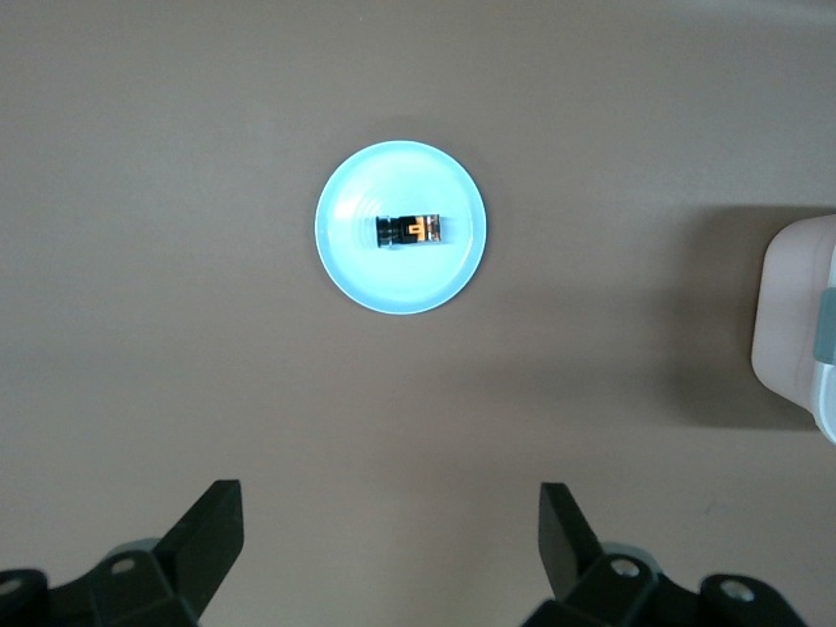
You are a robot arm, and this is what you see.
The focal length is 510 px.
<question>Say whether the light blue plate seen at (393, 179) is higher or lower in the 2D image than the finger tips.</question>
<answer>Higher.</answer>
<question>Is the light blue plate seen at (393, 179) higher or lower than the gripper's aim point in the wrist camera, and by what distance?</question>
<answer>18.0 centimeters up.</answer>
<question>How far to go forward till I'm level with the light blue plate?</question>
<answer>Approximately 40.5 centimeters.</answer>
